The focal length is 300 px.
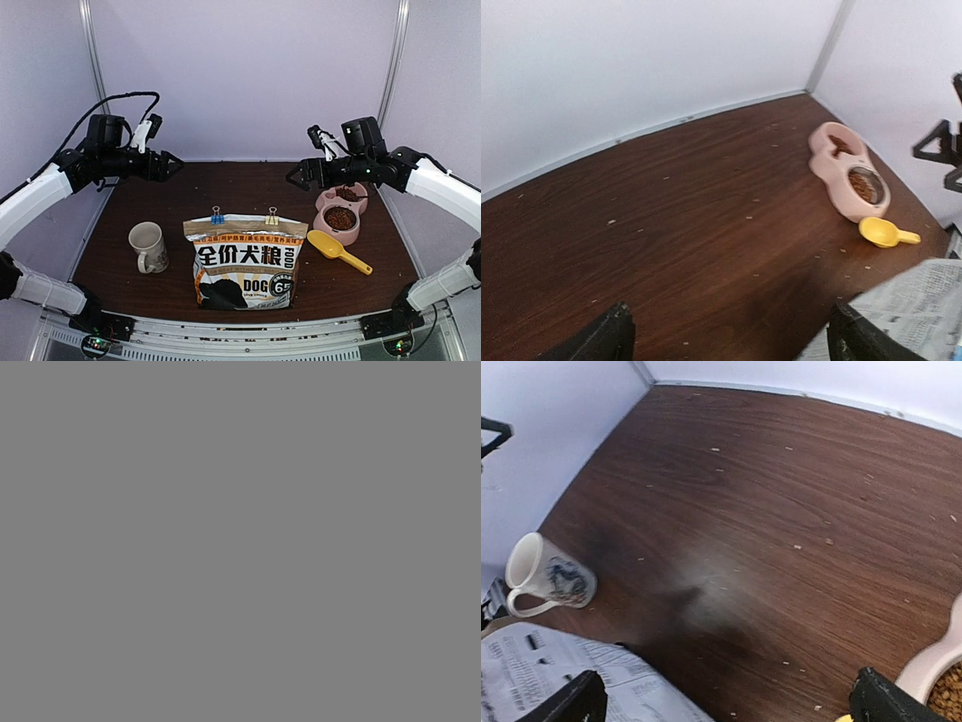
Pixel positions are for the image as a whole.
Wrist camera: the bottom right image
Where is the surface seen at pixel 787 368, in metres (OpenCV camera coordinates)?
(0.129, -0.336, 0.506)

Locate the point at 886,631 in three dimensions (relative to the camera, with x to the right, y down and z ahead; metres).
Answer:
(0.190, 0.105, 0.297)

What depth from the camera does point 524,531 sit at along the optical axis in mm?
670

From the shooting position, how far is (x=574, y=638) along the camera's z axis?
0.282 metres

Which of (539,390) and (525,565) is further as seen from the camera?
(539,390)

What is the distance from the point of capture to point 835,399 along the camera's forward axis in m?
0.481

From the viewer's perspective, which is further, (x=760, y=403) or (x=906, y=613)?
(x=760, y=403)

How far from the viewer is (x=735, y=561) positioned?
16.26 inches

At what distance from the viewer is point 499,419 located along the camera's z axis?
518 mm

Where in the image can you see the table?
[702, 581]

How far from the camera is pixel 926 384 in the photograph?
34.9 cm

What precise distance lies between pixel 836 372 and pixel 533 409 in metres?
0.679

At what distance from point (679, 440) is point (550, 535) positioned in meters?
0.369

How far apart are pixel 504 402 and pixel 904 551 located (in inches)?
32.65

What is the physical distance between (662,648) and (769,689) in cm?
15.8

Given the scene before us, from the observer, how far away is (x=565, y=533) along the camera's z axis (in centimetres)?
59.5

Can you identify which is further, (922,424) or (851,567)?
(922,424)

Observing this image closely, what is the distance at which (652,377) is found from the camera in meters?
0.776
